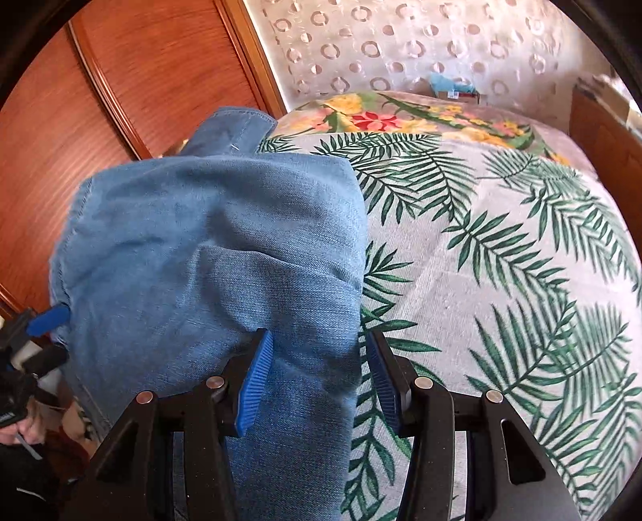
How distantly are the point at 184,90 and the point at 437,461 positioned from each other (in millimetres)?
1087

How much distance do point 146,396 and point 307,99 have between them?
2255 mm

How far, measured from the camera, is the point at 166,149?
2.210 feet

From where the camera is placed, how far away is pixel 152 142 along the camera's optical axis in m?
0.616

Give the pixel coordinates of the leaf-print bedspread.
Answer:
(502, 261)

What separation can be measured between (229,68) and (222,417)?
1.237 m

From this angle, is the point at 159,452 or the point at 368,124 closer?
the point at 159,452

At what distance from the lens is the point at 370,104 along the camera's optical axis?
0.961 meters

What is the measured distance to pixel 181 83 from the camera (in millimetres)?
617

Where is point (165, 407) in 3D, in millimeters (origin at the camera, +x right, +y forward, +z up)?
(-53, 66, -47)

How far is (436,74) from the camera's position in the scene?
45.54 inches

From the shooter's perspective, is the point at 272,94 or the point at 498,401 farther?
the point at 272,94

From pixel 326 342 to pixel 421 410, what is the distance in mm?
59

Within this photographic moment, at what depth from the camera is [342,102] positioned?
1013 millimetres

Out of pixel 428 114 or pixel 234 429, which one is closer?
pixel 234 429

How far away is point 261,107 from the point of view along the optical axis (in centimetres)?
101.5

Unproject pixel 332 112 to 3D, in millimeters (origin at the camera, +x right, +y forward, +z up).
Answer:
(59, 961, 727)

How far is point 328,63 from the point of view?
1387 millimetres
